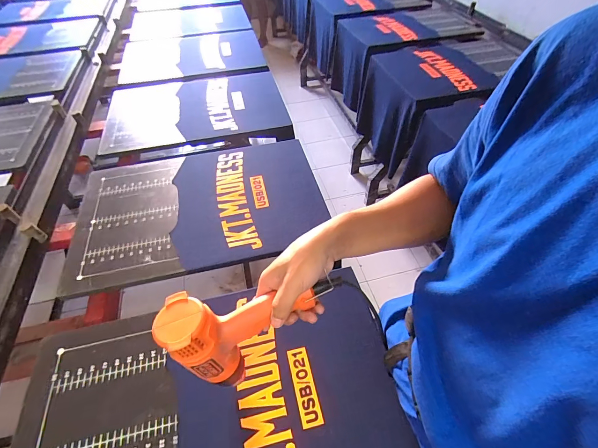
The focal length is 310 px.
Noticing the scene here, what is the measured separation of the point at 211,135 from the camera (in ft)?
3.241

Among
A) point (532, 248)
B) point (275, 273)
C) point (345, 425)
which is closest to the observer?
point (532, 248)

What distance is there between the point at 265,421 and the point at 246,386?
2.40 inches

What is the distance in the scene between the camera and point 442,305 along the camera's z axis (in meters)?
0.342

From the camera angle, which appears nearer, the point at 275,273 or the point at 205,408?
the point at 275,273

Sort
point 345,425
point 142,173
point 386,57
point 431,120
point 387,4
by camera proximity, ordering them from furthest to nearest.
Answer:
point 387,4
point 386,57
point 431,120
point 142,173
point 345,425

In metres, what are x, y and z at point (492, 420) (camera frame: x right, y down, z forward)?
(0.179, 0.181, 0.284)

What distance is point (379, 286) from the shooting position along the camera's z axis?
3.563 ft

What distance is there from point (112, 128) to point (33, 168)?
0.287 metres

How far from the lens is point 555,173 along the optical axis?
0.226m

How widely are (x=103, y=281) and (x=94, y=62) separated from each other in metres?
1.251

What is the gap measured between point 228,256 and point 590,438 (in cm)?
59.0

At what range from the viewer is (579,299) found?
0.208 meters

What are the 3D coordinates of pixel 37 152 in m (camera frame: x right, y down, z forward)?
(-0.859, -0.234, 1.008)

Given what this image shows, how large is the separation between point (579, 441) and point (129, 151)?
3.621ft

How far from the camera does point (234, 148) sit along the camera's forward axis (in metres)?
0.937

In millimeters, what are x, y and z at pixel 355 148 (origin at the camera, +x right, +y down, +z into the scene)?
(391, -520, 2131)

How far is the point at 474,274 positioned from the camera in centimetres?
29.2

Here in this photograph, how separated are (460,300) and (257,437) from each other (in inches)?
14.41

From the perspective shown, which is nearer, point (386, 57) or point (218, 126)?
point (218, 126)

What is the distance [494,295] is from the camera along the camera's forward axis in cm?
27.2

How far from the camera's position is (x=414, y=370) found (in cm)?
39.4
